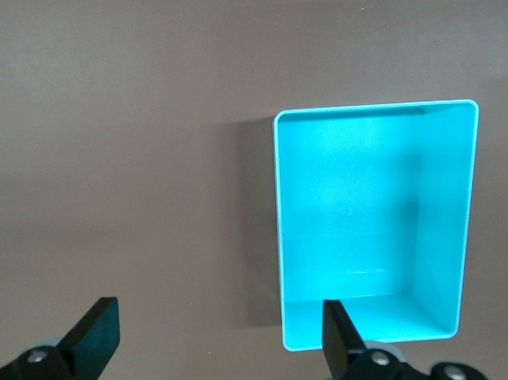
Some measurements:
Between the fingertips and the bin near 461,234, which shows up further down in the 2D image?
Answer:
The fingertips are further down in the 2D image.
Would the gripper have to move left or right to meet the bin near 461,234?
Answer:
Pretty sure it's right.
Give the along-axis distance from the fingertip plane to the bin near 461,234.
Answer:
About 28.0 centimetres.
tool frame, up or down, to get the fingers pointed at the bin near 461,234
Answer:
Move down.
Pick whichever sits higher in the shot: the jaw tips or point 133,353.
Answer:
The jaw tips are higher in the shot.
